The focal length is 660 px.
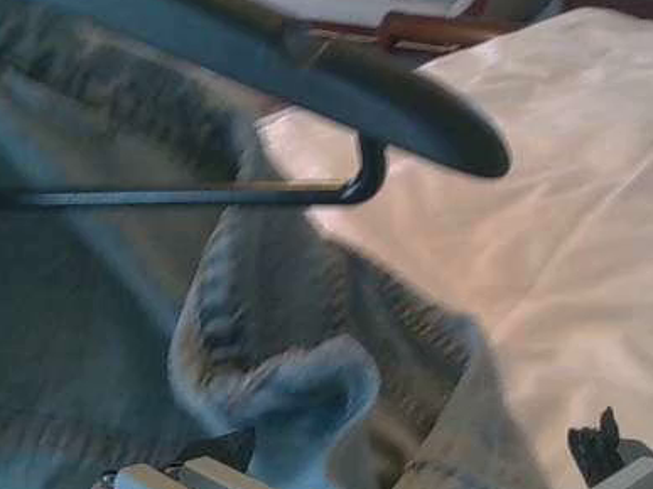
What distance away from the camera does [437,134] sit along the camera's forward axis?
6.56 inches

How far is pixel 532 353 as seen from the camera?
441mm

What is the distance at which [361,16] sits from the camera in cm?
327.5

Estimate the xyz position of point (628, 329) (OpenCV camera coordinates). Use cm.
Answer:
(21.3, 6.0, 44.6)

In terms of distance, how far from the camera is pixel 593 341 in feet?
1.45

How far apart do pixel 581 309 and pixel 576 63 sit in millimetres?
730

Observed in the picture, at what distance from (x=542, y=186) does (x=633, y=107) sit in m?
0.29

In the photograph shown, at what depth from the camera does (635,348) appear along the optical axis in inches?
16.80

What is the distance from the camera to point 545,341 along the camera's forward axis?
0.45 metres

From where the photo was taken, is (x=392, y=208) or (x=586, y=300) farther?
(x=392, y=208)

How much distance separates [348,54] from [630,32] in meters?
1.26

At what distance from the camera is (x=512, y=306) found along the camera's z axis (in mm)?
496

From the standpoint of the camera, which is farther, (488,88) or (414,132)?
(488,88)

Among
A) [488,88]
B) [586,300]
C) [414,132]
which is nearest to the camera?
[414,132]

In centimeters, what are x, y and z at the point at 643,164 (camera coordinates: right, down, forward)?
(32.7, -8.3, 66.1)

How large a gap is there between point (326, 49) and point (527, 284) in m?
0.39

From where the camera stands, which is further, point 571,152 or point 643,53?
point 643,53

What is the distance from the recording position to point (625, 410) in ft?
1.24

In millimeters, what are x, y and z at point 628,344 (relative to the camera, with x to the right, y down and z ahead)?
(206, 68, 431)

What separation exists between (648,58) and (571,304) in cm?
77.2

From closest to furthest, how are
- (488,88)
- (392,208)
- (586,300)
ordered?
1. (586,300)
2. (392,208)
3. (488,88)

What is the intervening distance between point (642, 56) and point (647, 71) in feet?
0.38

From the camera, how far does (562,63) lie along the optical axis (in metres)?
1.07
